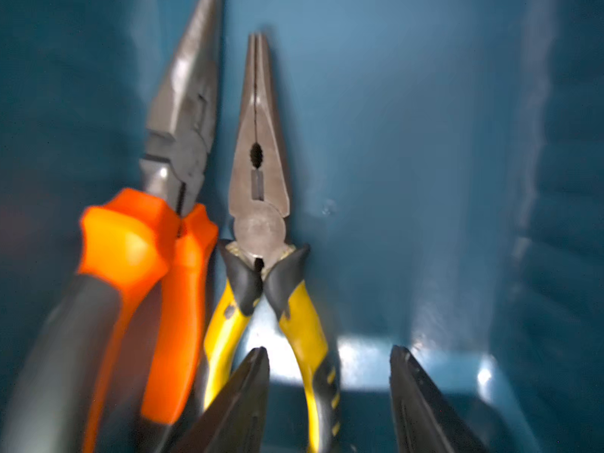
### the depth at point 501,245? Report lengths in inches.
roughly 3.7 in

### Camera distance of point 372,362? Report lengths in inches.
roughly 4.4 in

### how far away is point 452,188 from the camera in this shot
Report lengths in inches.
roughly 3.7 in

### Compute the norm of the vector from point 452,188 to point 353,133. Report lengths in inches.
roughly 1.7 in

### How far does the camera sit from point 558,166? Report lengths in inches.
roughly 3.1 in

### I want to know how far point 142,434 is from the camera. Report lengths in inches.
roughly 3.8 in

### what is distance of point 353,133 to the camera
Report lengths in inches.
roughly 3.8 in

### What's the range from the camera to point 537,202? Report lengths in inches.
roughly 3.3 in

